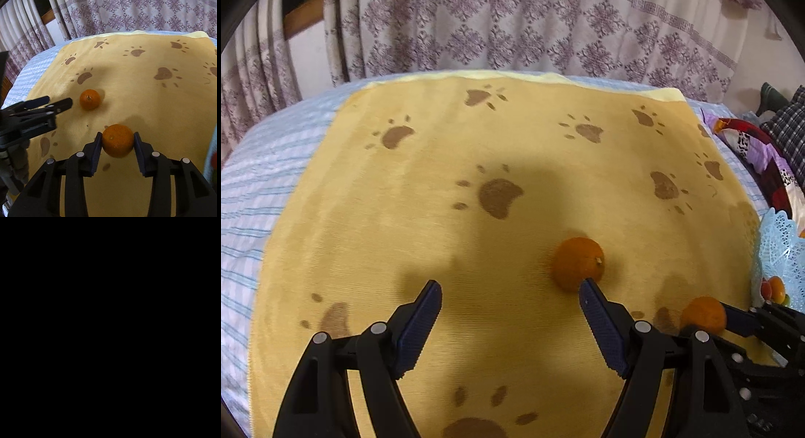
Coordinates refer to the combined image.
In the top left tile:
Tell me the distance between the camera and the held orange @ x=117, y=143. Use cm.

10 centimeters.

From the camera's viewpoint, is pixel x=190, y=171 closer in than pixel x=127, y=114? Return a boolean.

True

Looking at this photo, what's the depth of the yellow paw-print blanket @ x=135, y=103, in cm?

17 centimeters.

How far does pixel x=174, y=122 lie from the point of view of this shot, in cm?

13 centimeters.

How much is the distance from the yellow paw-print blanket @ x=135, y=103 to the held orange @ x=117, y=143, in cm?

9 centimeters.

